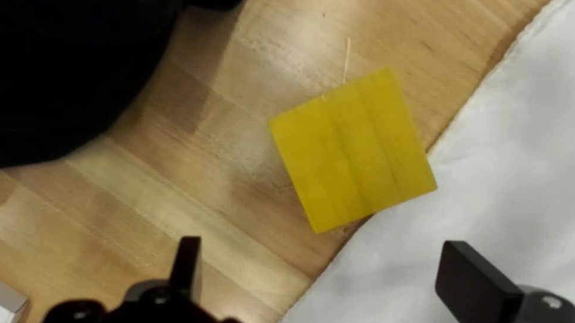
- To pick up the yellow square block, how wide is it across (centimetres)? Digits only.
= 5.0
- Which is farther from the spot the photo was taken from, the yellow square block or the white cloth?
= white cloth
